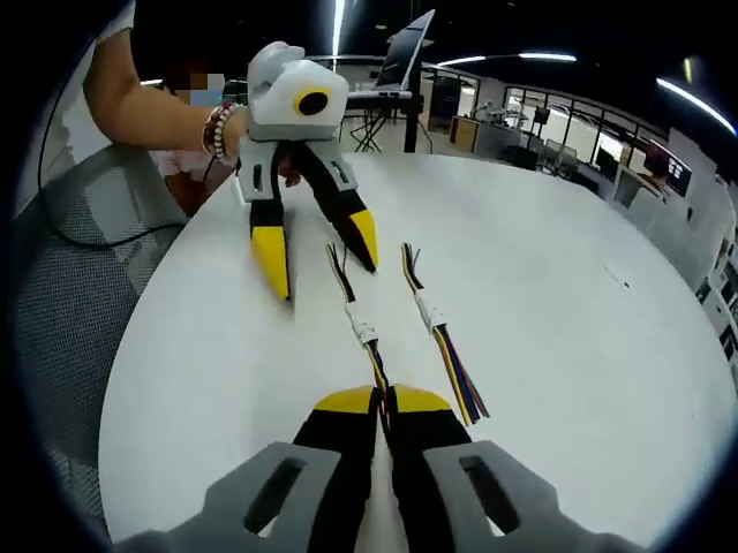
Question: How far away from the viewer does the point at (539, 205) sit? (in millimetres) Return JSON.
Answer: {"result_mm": 368}

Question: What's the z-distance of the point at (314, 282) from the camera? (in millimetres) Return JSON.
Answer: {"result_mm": 185}

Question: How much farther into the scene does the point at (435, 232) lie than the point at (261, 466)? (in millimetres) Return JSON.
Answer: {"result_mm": 207}

